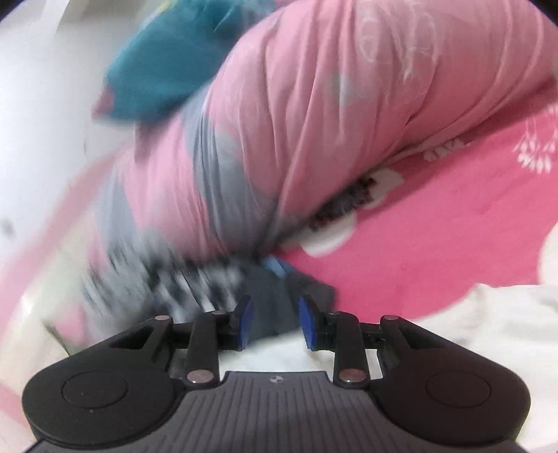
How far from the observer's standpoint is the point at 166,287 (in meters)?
0.324

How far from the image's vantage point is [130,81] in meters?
0.285

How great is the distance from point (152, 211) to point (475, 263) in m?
0.392

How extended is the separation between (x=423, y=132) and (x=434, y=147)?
4.0 centimetres

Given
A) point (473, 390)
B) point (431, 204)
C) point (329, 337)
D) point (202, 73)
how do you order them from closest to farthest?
point (473, 390) → point (329, 337) → point (431, 204) → point (202, 73)

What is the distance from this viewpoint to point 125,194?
36.0 centimetres

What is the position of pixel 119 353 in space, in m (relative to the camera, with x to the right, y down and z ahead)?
(-0.045, 0.032, 0.059)

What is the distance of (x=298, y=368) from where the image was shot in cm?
22.0

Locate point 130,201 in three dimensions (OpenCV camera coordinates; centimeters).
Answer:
(-22.6, -5.9, 35.6)

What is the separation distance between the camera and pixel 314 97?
0.222 metres

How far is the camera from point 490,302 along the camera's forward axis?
5.69 inches

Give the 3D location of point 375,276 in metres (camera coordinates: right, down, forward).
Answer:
(0.106, 0.040, 0.265)

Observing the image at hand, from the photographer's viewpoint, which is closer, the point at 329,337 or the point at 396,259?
the point at 329,337

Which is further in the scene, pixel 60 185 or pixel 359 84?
pixel 60 185

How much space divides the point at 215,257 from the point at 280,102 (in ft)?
0.763

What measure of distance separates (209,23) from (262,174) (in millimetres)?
343

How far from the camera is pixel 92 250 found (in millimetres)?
410

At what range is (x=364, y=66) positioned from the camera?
0.624 ft

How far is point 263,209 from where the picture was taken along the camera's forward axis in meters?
0.327

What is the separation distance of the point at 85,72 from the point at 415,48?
1.854 meters

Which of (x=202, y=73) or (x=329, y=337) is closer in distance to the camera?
(x=329, y=337)

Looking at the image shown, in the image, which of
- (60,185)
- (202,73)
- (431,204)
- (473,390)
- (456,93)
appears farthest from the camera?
(60,185)

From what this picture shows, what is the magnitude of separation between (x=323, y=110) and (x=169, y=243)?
26.8 cm
